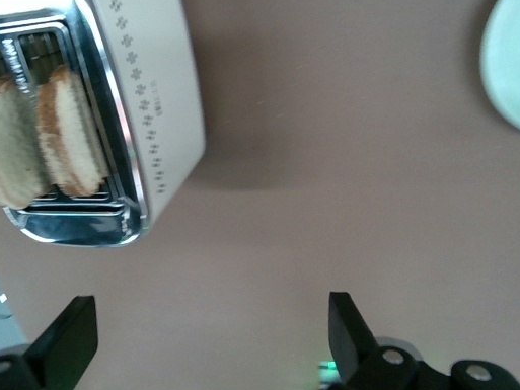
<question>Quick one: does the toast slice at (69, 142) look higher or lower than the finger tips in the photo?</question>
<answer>Higher.</answer>
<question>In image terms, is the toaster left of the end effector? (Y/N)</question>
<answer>Y.</answer>
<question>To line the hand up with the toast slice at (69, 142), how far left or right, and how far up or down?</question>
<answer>4.5 inches to the left; 2.4 inches up.</answer>
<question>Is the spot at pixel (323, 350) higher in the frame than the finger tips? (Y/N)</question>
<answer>N.</answer>
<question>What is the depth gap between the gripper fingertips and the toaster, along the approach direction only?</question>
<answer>4.8 inches.</answer>
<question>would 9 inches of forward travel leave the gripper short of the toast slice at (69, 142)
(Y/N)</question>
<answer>N.</answer>
